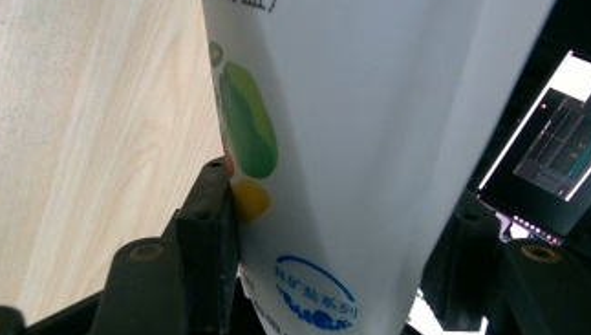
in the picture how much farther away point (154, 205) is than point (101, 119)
About 8.5 centimeters.
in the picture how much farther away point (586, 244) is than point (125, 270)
About 165.4 centimeters.
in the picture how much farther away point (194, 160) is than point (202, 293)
About 24.1 centimeters.
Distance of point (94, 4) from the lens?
I'd say 18.2 centimeters.
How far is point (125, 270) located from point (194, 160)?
26.0 centimeters
